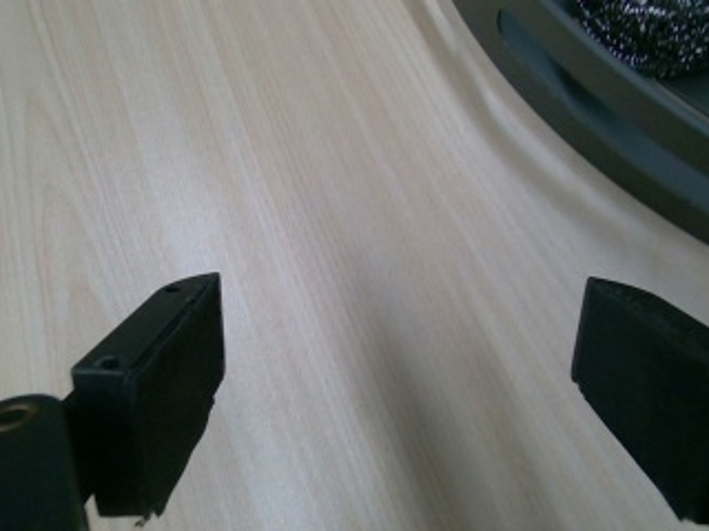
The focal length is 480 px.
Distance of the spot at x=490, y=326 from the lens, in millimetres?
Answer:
146
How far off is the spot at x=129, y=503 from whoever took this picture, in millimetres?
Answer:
67
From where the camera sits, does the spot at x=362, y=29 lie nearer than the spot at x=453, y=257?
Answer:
No.
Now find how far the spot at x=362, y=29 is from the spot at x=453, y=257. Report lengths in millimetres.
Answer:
92
